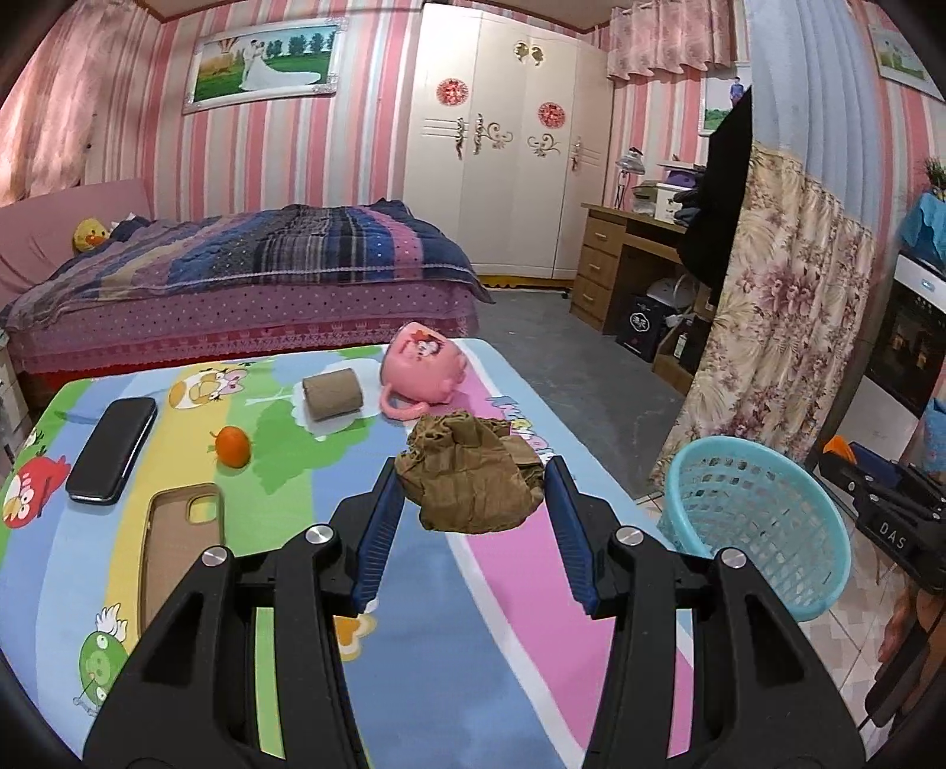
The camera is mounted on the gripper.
From the floral curtain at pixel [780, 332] to the bed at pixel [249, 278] it is 143.3 centimeters.
Of the cartoon-print tablecloth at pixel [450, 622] and the crumpled brown paper wad, the more distant from the viewpoint is the cartoon-print tablecloth.
To grasp the tipped pink mug, the gripper must open about 8.1 centimeters.
Depth comparison of the desk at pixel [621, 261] and the basket: the farther is the desk.
